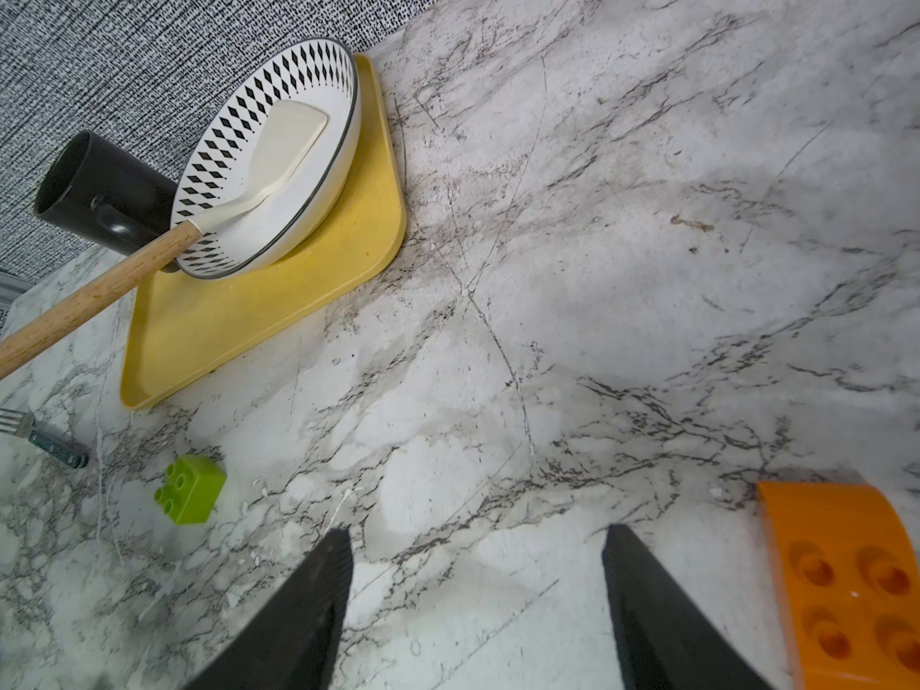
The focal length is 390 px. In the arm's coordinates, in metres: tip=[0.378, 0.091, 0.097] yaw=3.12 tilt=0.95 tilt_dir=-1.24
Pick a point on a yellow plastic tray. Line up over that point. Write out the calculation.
Yellow plastic tray: at (198, 322)
Going straight down, the gripper lands at: (562, 537)
Gap right in the picture ≈ -0.312 m
Gap up in the picture ≈ 0.153 m
Picture right, in the arm's axes = (cos(yaw), sin(yaw)) = (cos(3.12), sin(3.12)) = (-1.000, 0.022)
Picture up, in the arm's axes = (-sin(yaw), cos(yaw)) = (-0.022, -1.000)
Move = gap right × picture right + gap up × picture up = -0.312 × (-1.000, 0.022) + 0.153 × (-0.022, -1.000) = (0.309, -0.160) m
Target = tip + move = (0.378, 0.091) + (0.309, -0.160) = (0.687, -0.069) m
Distance to move = √(0.309² + (-0.160)²) = 0.348 m
Lined up before moving (within 0.02 m)? 0.348 ≥ 0.02, so no
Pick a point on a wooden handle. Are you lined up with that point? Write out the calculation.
Wooden handle: at (110, 286)
Going straight down, the gripper lands at: (562, 537)
Gap right in the picture ≈ -0.296 m
Gap up in the picture ≈ 0.148 m
Picture right, in the arm's axes = (cos(yaw), sin(yaw)) = (cos(3.12), sin(3.12)) = (-1.000, 0.022)
Picture up, in the arm's axes = (-sin(yaw), cos(yaw)) = (-0.022, -1.000)
Move = gap right × picture right + gap up × picture up = -0.296 × (-1.000, 0.022) + 0.148 × (-0.022, -1.000) = (0.293, -0.155) m
Target = tip + move = (0.378, 0.091) + (0.293, -0.155) = (0.671, -0.064) m
Distance to move = √(0.293² + (-0.155)²) = 0.331 m
Lined up (within 0.02 m)? 0.331 ≥ 0.02, so no
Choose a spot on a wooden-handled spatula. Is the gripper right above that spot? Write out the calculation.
Wooden-handled spatula: at (294, 125)
Going straight down, the gripper lands at: (562, 537)
Gap right in the picture ≈ -0.208 m
Gap up in the picture ≈ 0.304 m
Picture right, in the arm's axes = (cos(yaw), sin(yaw)) = (cos(3.12), sin(3.12)) = (-1.000, 0.022)
Picture up, in the arm's axes = (-sin(yaw), cos(yaw)) = (-0.022, -1.000)
Move = gap right × picture right + gap up × picture up = -0.208 × (-1.000, 0.022) + 0.304 × (-0.022, -1.000) = (0.201, -0.309) m
Target = tip + move = (0.378, 0.091) + (0.201, -0.309) = (0.579, -0.218) m
Distance to move = √(0.201² + (-0.309)²) = 0.369 m
Lined up (within 0.02 m)? 0.369 ≥ 0.02, so no
